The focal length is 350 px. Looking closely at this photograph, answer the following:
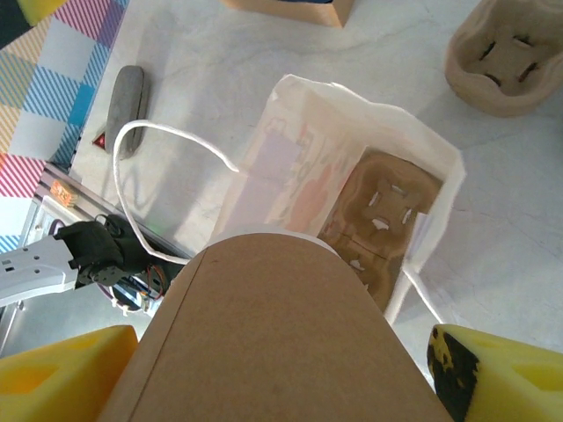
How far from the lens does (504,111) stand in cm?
33.9

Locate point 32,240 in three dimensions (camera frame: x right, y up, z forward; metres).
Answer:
(-0.513, -0.059, 0.719)

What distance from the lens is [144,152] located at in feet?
1.99

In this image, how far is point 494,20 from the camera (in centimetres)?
34.6

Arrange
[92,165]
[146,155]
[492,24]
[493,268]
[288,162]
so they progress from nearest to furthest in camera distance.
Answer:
[288,162]
[492,24]
[493,268]
[146,155]
[92,165]

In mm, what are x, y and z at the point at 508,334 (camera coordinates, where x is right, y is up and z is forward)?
(260, -138, 386)

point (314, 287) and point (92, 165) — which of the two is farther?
point (92, 165)

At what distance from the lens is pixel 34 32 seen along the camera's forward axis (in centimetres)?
59.2

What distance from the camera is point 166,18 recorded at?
23.59 inches

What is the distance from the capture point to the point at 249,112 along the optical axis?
1.732ft

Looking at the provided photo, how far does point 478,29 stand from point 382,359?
385 millimetres

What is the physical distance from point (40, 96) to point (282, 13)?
482 mm

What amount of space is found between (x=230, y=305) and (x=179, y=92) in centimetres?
57.8

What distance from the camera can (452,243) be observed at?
1.351 ft

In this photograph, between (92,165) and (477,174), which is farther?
(92,165)

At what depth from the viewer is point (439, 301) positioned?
41.6 centimetres

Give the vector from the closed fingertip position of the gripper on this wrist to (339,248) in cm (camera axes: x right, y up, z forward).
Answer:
(7.5, -0.9, 33.2)

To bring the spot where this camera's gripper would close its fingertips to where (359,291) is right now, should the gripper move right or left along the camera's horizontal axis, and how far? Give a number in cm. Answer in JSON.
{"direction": "right", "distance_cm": 2.0}

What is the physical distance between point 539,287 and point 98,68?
83.5cm

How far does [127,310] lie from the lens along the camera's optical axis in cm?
60.5

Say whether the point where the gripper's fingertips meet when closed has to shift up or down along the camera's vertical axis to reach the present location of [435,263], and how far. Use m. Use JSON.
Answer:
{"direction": "down", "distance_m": 0.027}

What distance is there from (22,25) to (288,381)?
17.9cm

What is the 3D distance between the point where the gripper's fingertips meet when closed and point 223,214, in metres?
0.15

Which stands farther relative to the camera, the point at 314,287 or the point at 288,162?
the point at 288,162

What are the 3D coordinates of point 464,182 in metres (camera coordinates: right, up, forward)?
(0.223, 0.035, 0.409)

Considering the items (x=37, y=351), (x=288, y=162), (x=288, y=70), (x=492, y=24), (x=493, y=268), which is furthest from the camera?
(x=288, y=70)

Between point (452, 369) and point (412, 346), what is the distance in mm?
389
